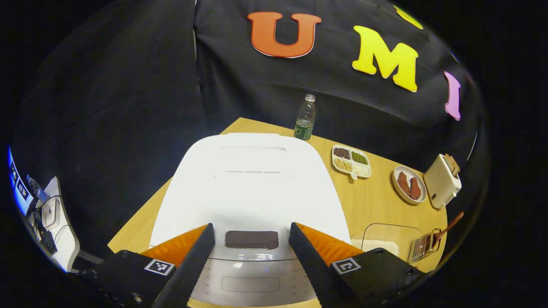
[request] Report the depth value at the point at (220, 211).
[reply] It's roughly 16.2 centimeters from the lens.
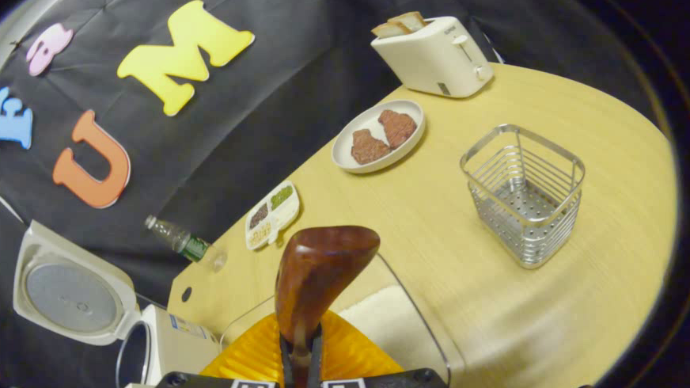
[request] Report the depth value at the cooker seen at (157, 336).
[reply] It's roughly 20.5 centimeters from the lens.
